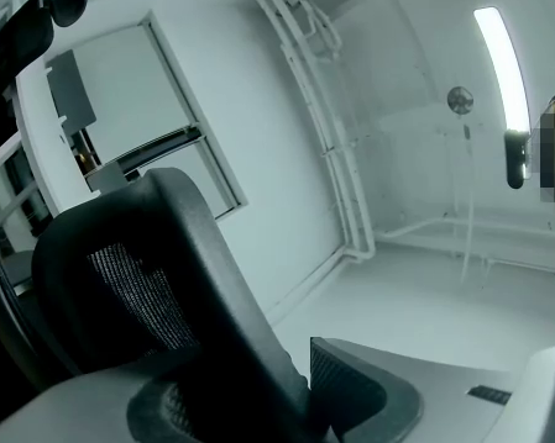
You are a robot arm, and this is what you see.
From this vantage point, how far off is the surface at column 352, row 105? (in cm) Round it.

206 centimeters

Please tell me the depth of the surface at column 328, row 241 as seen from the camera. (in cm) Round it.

229 centimeters

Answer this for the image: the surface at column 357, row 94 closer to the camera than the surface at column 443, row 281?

No

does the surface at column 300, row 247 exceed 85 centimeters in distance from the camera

Yes

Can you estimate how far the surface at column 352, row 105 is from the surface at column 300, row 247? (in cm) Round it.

183 centimeters

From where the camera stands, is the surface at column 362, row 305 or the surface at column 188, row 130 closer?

The surface at column 188, row 130

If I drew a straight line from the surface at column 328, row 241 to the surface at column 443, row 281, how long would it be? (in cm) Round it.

145 centimeters

